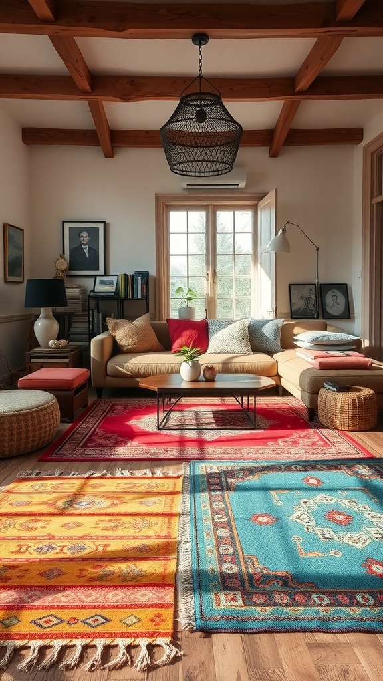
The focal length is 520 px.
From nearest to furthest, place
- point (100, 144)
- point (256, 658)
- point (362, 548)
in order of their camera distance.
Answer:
1. point (256, 658)
2. point (362, 548)
3. point (100, 144)

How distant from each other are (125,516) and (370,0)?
3.92m

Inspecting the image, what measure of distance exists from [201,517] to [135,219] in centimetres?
486

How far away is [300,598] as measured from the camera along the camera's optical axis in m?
1.77

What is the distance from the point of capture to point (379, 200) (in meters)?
5.77

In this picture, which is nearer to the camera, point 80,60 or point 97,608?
point 97,608

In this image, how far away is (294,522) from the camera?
2342 millimetres

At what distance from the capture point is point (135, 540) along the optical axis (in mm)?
2205

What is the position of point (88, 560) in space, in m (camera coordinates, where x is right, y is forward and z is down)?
(-0.41, 2.04, 0.86)

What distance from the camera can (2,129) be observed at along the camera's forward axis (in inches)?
223

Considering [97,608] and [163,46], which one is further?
[163,46]

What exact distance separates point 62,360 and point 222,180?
3.01m

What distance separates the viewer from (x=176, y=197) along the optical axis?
260 inches

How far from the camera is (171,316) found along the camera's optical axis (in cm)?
682

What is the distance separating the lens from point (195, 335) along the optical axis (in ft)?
18.3

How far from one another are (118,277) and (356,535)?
188 inches

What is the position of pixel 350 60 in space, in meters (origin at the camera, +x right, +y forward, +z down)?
(1.46, 4.75, -2.56)

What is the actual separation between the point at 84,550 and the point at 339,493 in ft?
4.33

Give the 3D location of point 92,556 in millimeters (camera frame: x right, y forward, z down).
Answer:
(-394, 2072, 861)

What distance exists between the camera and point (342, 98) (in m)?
5.07

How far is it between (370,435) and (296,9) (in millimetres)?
3179

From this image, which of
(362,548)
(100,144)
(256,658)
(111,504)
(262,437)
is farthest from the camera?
(100,144)
